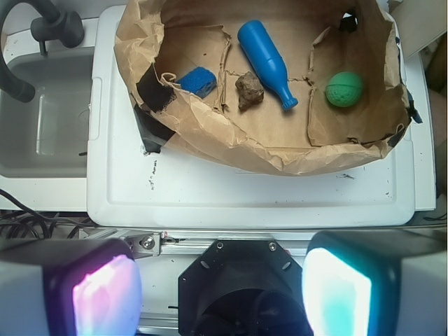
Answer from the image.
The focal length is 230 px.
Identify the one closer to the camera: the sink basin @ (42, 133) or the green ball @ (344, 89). The green ball.
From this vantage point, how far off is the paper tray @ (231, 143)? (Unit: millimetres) 160 mm.
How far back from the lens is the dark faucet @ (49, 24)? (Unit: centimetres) 27.5 cm.
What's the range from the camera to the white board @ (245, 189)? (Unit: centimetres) 27.6 cm.
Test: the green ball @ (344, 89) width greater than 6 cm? No.
